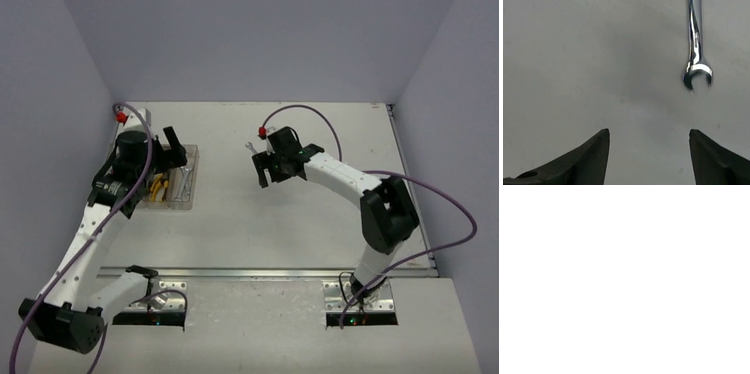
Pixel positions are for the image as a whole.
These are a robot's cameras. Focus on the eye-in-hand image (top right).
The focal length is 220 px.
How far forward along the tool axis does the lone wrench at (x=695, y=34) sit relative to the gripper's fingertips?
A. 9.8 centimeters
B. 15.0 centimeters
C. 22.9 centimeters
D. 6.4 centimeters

A. 9.8 centimeters

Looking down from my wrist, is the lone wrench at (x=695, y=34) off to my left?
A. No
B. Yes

A. No

